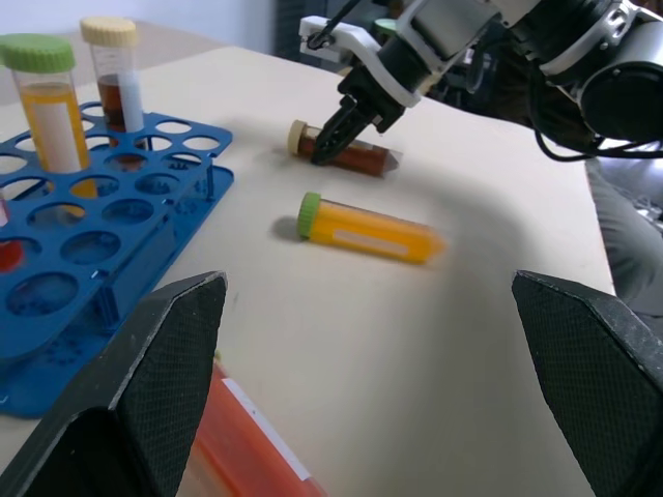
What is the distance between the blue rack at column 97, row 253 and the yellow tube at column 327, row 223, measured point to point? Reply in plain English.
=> Straight line: 5.8 inches.
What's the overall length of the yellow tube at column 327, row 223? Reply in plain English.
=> 4.2 inches.
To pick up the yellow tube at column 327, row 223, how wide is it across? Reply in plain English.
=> It measures about 1.2 inches.
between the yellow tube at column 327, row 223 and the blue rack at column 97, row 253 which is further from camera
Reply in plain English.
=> The yellow tube.
